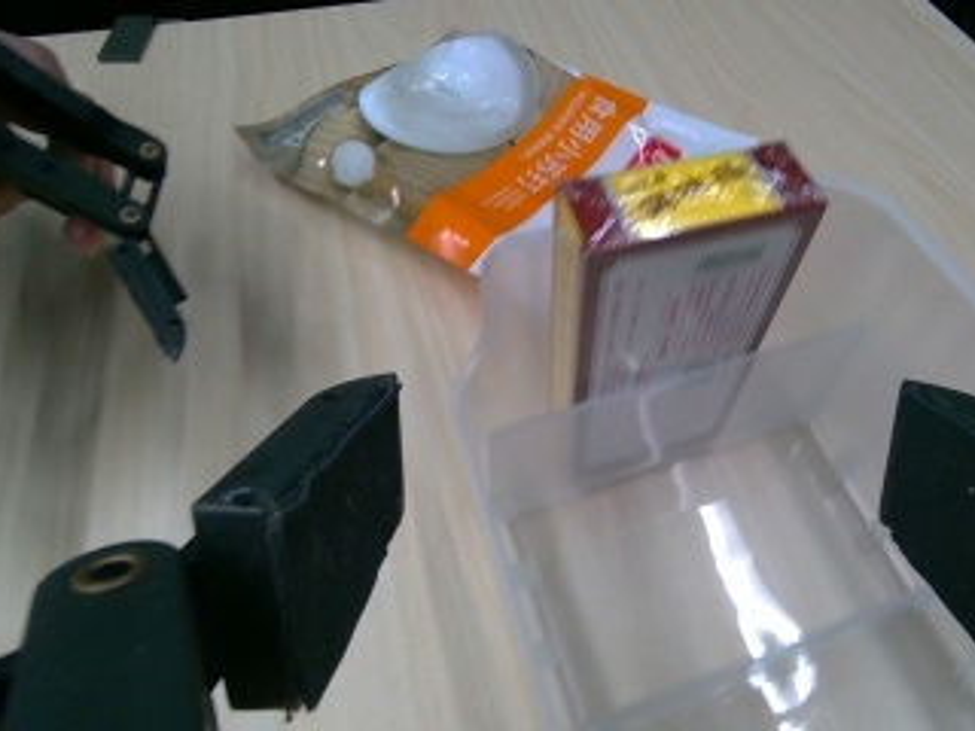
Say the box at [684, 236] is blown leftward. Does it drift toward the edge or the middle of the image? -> the middle
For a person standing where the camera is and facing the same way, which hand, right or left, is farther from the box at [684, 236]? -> left
